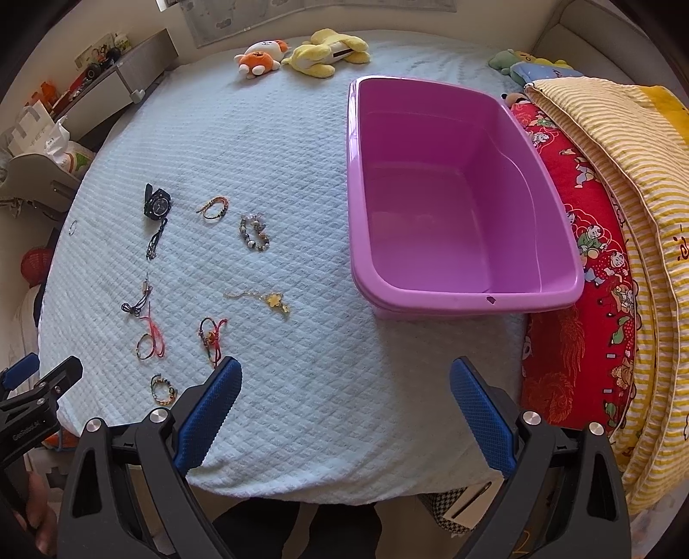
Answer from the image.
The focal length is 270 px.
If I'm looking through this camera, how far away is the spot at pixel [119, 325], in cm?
The camera is separated from the spot at pixel [119, 325] by 38.1 centimetres.
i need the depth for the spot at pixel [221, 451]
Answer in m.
From the viewpoint of this photo, the spot at pixel [221, 451] is 0.318 metres away.
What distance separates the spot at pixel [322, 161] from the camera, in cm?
The spot at pixel [322, 161] has a depth from the camera of 46.8 centimetres.
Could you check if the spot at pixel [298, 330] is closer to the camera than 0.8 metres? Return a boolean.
True
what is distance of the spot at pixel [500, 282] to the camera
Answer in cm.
Along the camera's viewing axis, the spot at pixel [500, 282] is 36.3 centimetres out.
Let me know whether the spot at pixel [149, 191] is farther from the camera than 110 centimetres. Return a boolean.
False
